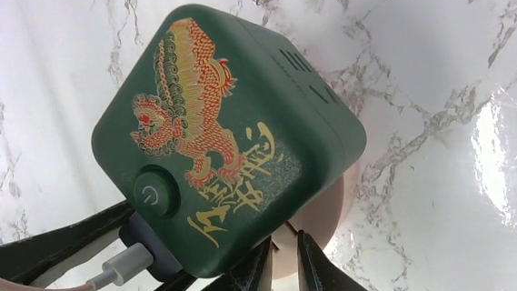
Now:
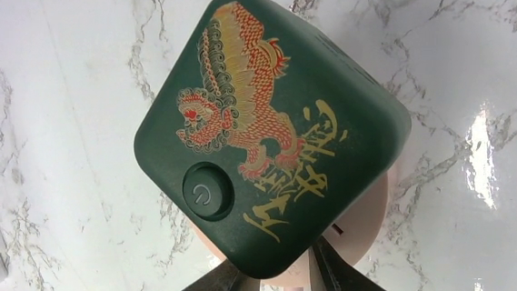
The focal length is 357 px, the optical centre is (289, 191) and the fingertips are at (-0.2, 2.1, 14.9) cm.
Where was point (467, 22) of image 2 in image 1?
out of view
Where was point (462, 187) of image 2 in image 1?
[435, 164]
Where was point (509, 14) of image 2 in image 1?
out of view
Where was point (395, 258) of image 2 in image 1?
[377, 241]
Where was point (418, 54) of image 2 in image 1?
[379, 34]
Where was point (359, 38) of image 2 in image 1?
[321, 24]
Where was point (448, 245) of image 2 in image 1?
[427, 224]
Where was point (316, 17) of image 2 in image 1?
[279, 8]
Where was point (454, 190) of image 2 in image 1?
[428, 167]
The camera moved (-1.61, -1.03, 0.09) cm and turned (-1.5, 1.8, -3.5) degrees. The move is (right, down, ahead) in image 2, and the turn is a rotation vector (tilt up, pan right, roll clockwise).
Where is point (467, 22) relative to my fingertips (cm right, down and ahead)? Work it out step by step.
Match in image 1: out of view, so can't triangulate
Estimated depth ≈ 13.5 cm
Right of the camera = (x - centre x) * depth / focal length = (467 - 289) * 13.5 / 357 = 6.7 cm
Down from the camera = (y - centre y) * depth / focal length = (22 - 191) * 13.5 / 357 = -6.4 cm
Offset = (right, down, depth) - fingertips = (6.7, -6.4, 13.5) - (-0.2, 2.1, 14.9) = (6.9, -8.5, -1.4) cm
Between the fingers? no
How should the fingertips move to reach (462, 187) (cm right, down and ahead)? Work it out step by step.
Match in image 1: (435, 164)
Lens distortion: small
Without the rotation = (435, 164) rotated by (1.5, -1.8, 3.5) degrees = (424, 164)
Shift in x = 424 - 462 = -38 px
Pixels from centre = 424 - 289 = 135 px
Depth = (focal length * move right - pixels from centre * move ahead) / shift = (357 * (-1.61) - 135 * 0.09) / (-38) = (-574.77 - 12.15) / (-38) = -586.92 / (-38) = 15.4 cm
Right of the camera = (x - centre x) * depth / focal length = (462 - 289) * 15.4 / 357 = 7.5 cm
Down from the camera = (y - centre y) * depth / focal length = (187 - 191) * 15.4 / 357 = -0.2 cm
Offset = (right, down, depth) - fingertips = (7.5, -0.2, 15.4) - (-0.2, 2.1, 14.9) = (7.7, -2.3, 0.5) cm
Between the fingers? no
